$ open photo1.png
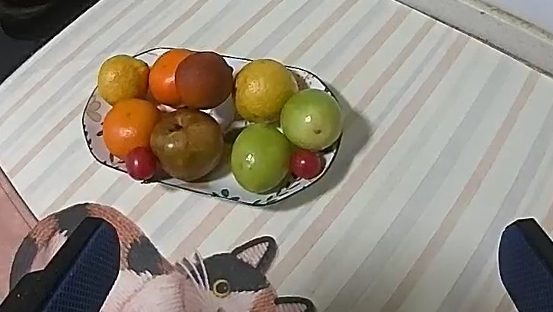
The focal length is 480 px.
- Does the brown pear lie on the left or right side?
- left
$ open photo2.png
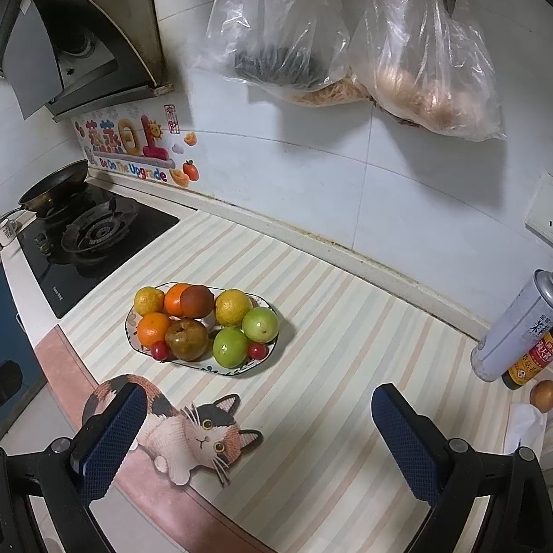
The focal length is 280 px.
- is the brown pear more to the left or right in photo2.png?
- left
